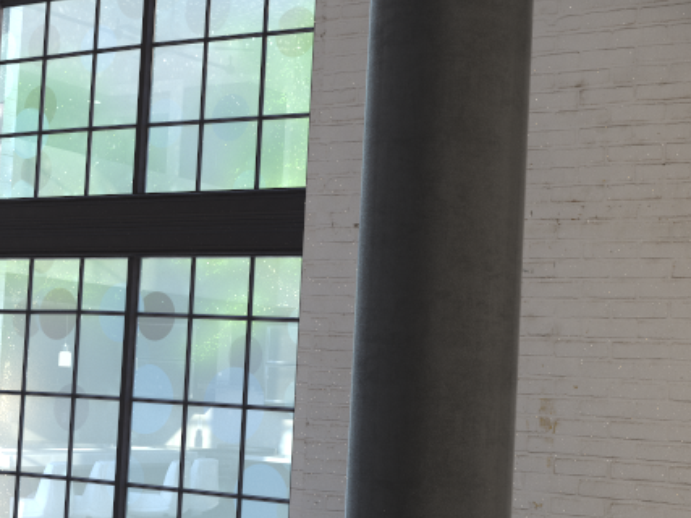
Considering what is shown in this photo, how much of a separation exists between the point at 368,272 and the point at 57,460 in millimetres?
3456

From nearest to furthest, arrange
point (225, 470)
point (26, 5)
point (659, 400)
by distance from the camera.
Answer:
point (659, 400), point (225, 470), point (26, 5)

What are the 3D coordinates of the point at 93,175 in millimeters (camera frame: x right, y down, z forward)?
(-1303, -429, 7461)

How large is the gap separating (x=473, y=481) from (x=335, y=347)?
1.93 meters

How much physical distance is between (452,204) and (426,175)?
0.12 metres

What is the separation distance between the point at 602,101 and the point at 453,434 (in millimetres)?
1876

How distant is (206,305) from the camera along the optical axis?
698 centimetres

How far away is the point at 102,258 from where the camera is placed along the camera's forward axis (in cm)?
736

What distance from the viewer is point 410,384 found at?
4.32 meters

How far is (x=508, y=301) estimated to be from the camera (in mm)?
4434

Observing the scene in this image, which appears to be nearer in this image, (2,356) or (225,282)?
(225,282)

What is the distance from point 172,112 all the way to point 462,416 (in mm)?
3376

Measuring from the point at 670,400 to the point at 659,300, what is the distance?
38cm

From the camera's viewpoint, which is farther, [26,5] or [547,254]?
[26,5]

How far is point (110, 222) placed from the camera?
7277 millimetres

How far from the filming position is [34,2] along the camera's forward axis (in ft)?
25.6

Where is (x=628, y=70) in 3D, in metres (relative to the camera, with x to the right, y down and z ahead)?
(1.10, -0.73, 5.57)

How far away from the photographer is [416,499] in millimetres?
4282

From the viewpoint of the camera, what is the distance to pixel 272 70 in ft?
22.7

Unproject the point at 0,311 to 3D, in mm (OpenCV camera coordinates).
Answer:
(-1839, 283, 7704)

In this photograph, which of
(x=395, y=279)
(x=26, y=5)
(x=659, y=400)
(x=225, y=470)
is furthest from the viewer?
(x=26, y=5)

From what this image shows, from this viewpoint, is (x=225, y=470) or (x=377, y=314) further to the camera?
(x=225, y=470)

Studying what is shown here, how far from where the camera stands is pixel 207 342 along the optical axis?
6949 mm
